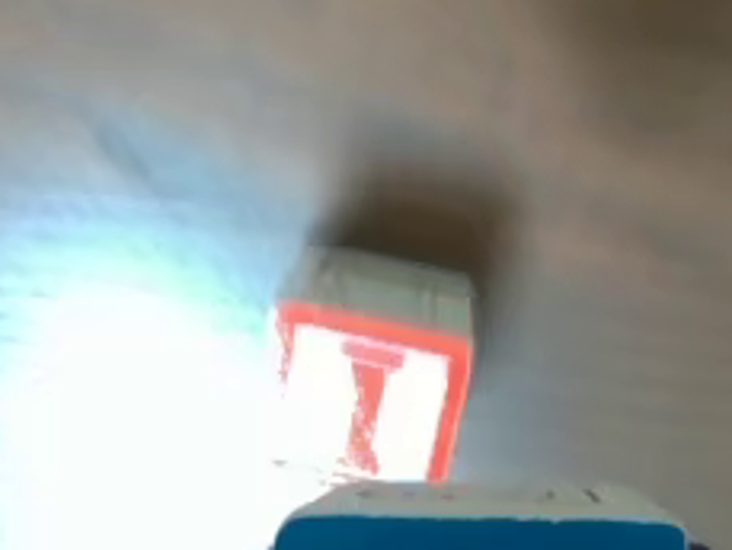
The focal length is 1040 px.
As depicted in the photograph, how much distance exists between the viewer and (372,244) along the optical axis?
0.170 m

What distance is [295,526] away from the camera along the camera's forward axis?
78 mm

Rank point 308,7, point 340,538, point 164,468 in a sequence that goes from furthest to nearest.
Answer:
point 164,468 → point 308,7 → point 340,538

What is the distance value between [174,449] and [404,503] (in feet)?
0.358

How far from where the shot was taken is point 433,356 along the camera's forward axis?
0.468ft

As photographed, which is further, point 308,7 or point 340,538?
point 308,7

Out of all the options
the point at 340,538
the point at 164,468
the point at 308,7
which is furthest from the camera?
the point at 164,468

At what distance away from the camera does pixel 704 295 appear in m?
0.168

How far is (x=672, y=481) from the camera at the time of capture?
179 millimetres

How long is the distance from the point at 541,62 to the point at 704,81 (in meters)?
0.026

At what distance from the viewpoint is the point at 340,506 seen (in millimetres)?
81

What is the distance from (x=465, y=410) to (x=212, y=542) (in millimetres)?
52

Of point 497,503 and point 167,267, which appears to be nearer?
point 497,503

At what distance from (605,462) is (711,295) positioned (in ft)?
0.113

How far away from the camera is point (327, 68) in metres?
0.163

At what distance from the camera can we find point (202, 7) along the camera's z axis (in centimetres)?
16.1

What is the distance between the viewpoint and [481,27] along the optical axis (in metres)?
0.159

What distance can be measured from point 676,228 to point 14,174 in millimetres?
107

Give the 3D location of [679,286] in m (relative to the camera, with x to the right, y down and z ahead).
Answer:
(0.052, 0.002, 0.168)

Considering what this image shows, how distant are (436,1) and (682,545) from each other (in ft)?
0.341

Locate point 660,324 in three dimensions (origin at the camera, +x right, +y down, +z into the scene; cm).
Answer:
(4.9, 0.8, 17.0)

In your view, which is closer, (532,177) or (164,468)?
(532,177)

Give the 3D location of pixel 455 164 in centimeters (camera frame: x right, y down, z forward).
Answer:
(1.5, -1.8, 16.5)
